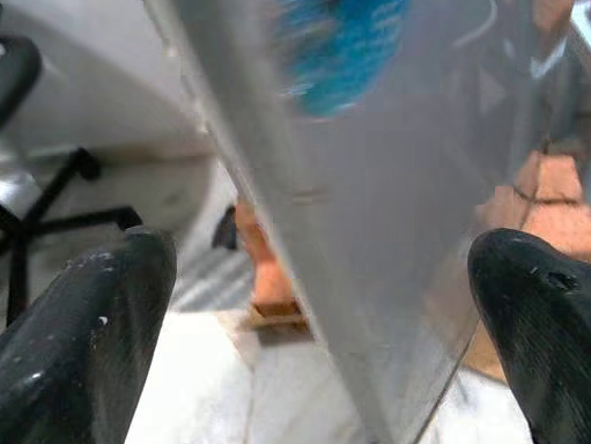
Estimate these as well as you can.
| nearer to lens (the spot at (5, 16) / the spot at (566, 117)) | spot at (566, 117) |
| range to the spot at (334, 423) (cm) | 76.7 |
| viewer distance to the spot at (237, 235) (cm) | 105.1 |
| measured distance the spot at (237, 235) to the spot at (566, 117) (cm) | 69.9 |
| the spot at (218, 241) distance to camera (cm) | 105.8 |
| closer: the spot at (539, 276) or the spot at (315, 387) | spot at (539, 276) |
